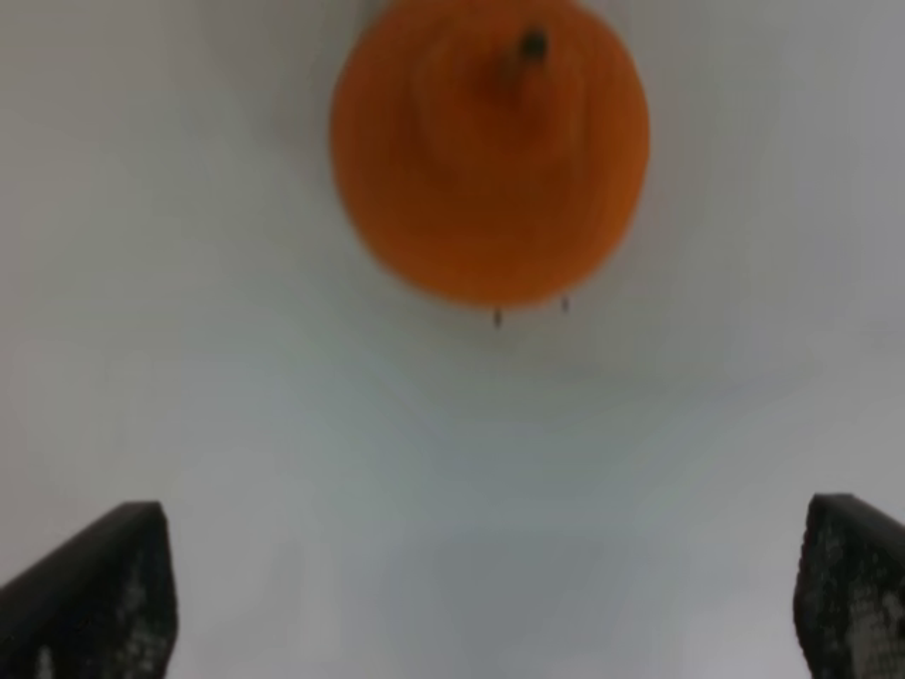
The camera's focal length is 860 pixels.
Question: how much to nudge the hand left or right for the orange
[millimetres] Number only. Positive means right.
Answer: +11

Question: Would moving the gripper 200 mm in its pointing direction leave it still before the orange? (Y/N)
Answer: N

